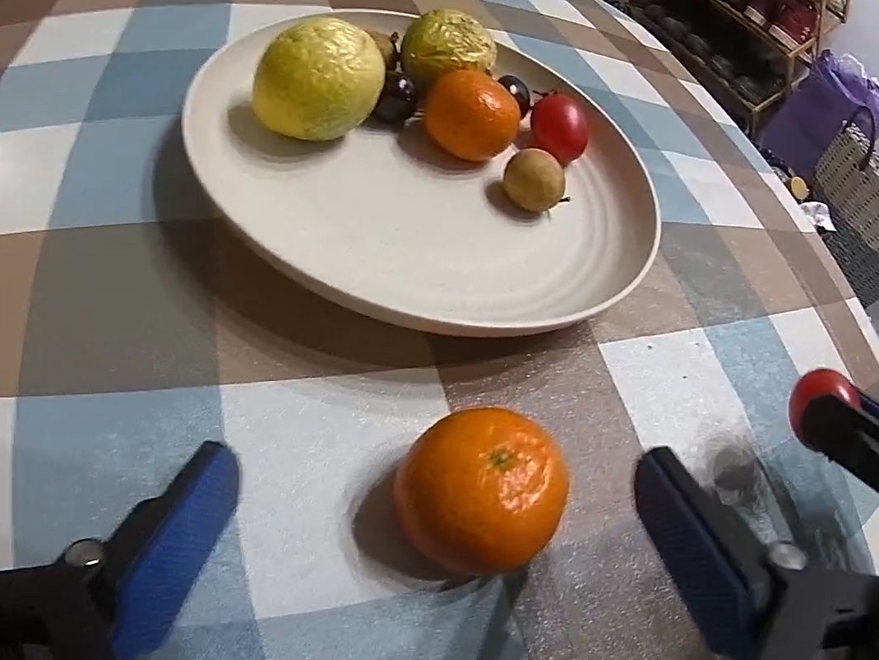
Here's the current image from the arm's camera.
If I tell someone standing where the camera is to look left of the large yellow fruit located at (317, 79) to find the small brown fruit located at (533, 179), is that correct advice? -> no
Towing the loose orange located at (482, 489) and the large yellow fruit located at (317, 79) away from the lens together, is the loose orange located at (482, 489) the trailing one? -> yes
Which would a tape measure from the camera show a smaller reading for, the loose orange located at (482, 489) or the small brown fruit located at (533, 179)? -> the loose orange
